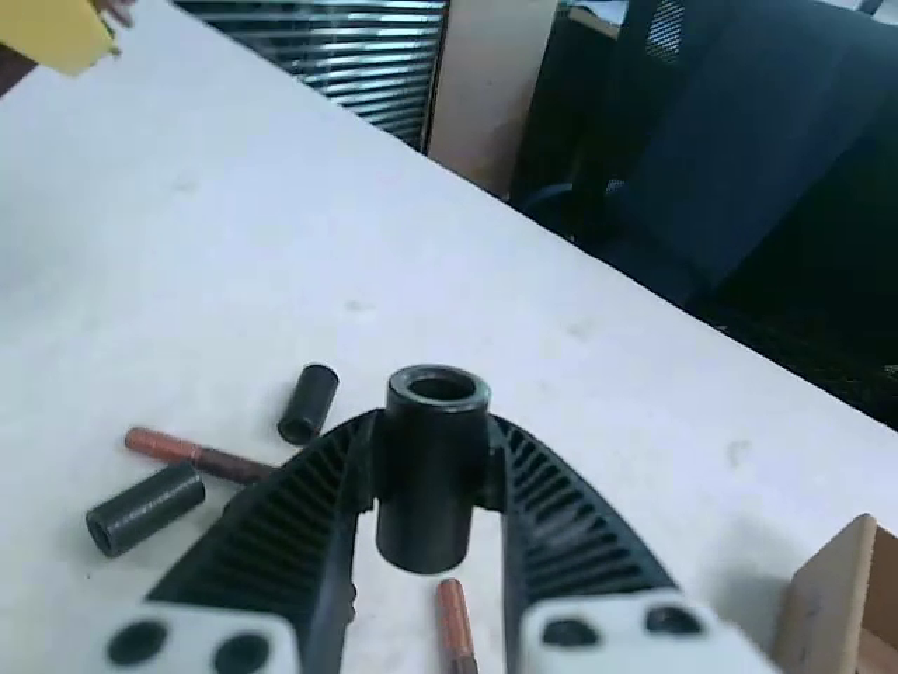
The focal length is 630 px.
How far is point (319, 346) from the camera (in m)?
0.330
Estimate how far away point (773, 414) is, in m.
0.415
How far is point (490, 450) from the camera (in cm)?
12.3
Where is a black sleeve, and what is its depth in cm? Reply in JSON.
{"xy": [431, 492], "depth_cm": 12.0}
